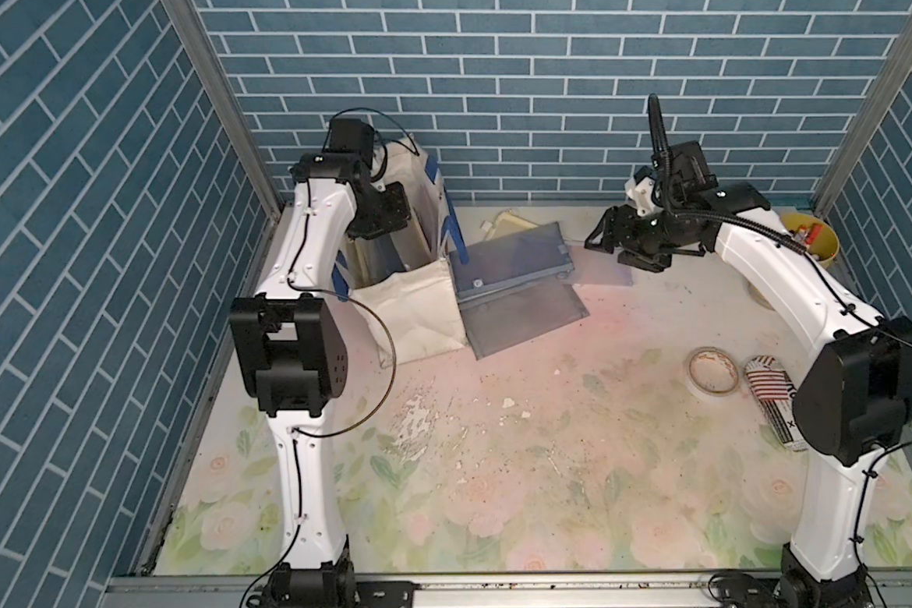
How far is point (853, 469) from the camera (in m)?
0.56
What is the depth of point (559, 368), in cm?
99.0
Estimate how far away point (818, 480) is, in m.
0.60
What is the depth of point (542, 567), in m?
0.79
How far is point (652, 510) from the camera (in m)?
0.84
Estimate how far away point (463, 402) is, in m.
0.94
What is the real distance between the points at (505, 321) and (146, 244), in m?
0.58
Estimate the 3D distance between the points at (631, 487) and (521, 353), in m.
0.29
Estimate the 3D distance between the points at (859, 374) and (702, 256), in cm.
26.4
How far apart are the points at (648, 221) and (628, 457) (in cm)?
37.5
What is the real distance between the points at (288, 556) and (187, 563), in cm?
27.4
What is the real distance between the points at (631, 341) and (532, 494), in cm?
32.0
